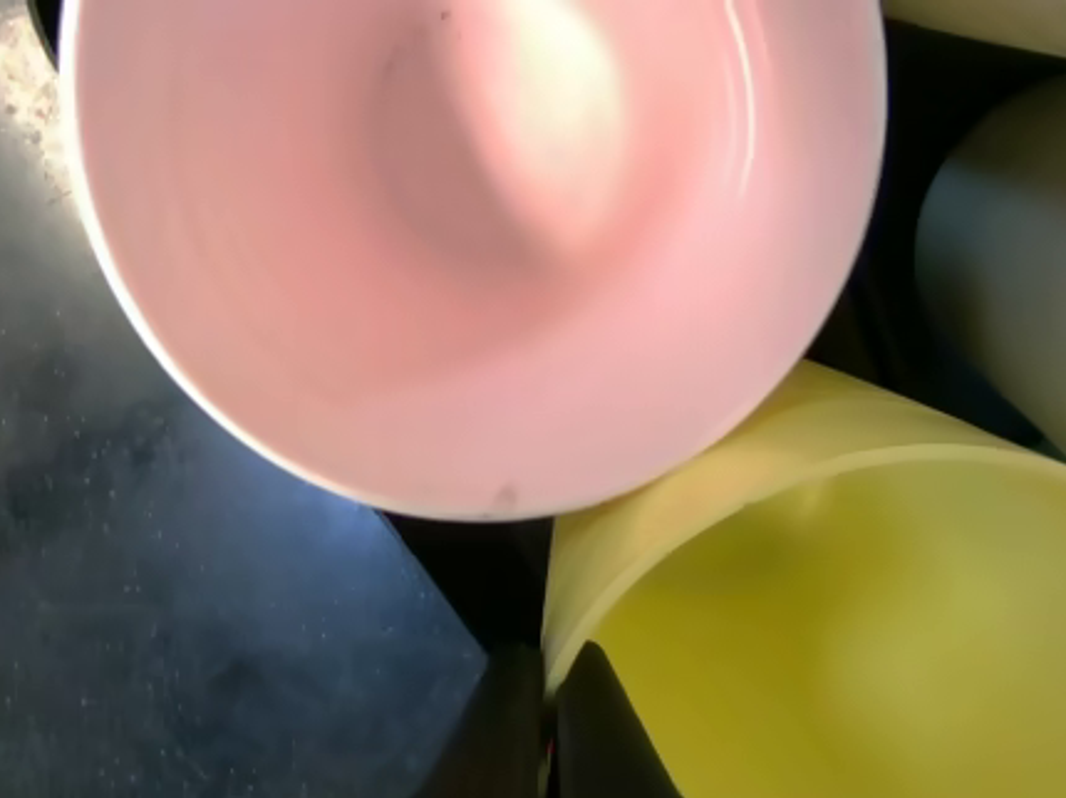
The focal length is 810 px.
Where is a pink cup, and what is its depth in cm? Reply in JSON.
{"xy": [479, 219], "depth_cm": 14.3}
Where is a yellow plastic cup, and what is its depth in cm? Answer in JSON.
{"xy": [903, 620], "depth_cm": 14.1}
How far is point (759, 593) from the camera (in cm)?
16.7
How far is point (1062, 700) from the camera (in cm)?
11.5
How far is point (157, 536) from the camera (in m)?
0.186
